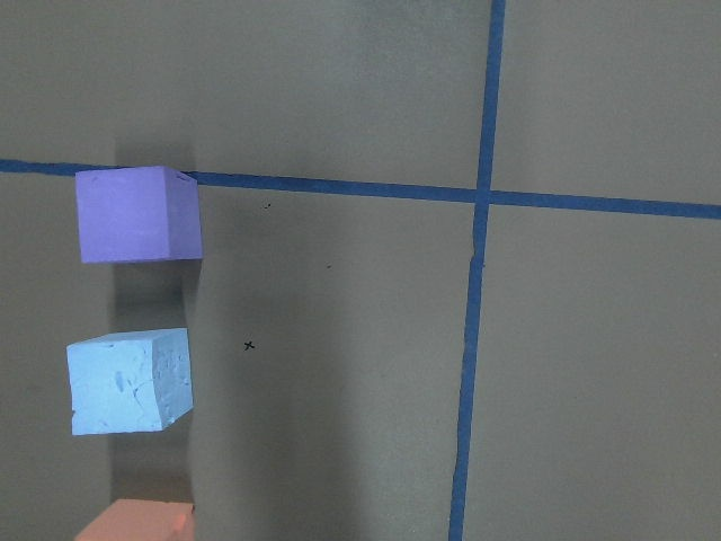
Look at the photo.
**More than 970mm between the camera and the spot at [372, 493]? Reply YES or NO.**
NO

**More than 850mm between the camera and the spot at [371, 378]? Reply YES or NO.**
NO

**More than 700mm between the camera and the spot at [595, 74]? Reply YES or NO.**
NO

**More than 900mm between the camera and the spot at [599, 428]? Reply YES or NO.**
NO

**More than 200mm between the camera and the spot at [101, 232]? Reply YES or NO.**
YES

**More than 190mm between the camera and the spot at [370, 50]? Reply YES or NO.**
YES

